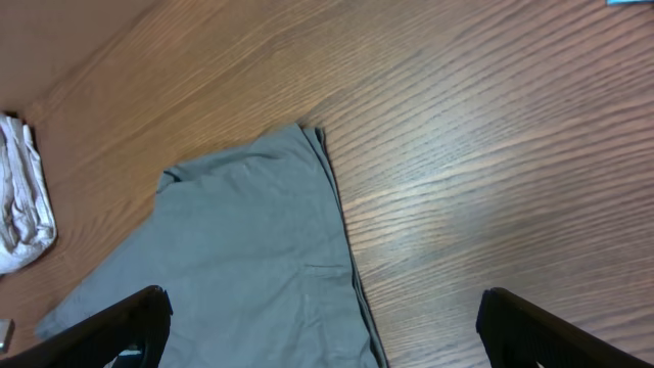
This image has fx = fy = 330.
Which is closer: the spot at pixel (491, 102), the spot at pixel (128, 69)?
=> the spot at pixel (491, 102)
Is it more than 80 centimetres from the camera to the spot at pixel (80, 195)? (Y/N)
=> N
Estimate depth: the spot at pixel (450, 287). Answer in cm.
=> ~32.1 centimetres
What's the camera's distance to the spot at pixel (457, 24) in cm?
=> ~32.4 centimetres
From the camera, how far is the spot at pixel (615, 240) in cm?
=> ~27.3 centimetres
What distance is the spot at pixel (549, 110) from the camera at in cm?
=> ~29.2 centimetres
